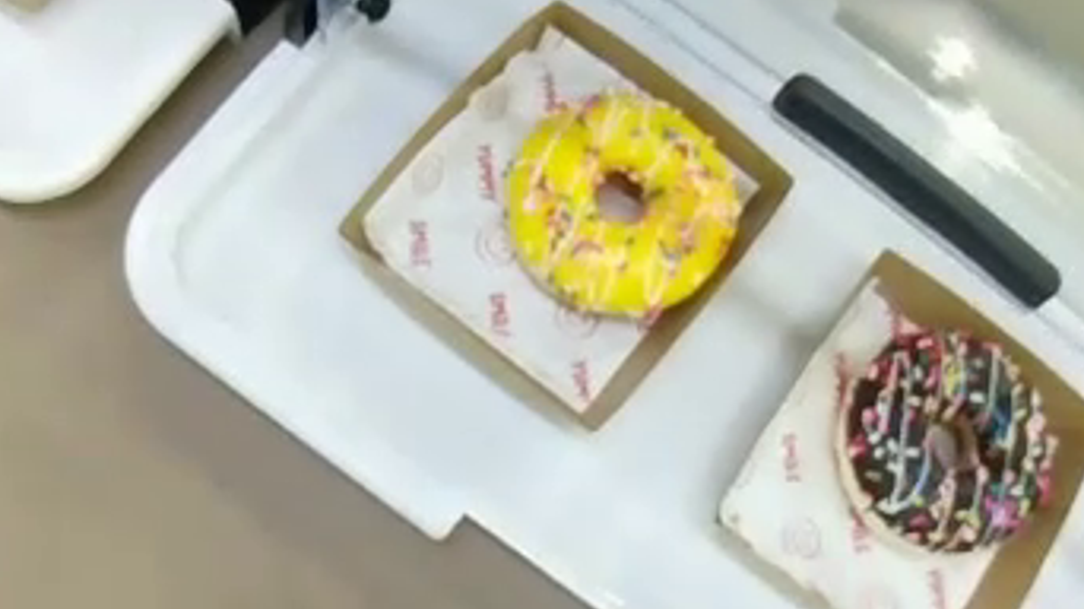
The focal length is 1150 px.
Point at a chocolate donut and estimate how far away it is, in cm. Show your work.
Location: (942, 458)
Opposite edges: (938, 551), (956, 336)
Size in the image = √((956 − 938)² + (551 − 336)²) = 216 px
True size ≈ 8.9 cm
Distance from the camera = focal length × true size ÷ size in the image = 1150 × 8.9 ÷ 216 = 47.4 cm
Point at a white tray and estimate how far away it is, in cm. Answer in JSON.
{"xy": [245, 277], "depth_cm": 44.8}
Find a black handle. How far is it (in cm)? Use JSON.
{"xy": [809, 109], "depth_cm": 29.2}
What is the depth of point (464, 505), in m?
0.433
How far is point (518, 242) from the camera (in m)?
0.452
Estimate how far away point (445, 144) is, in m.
0.458
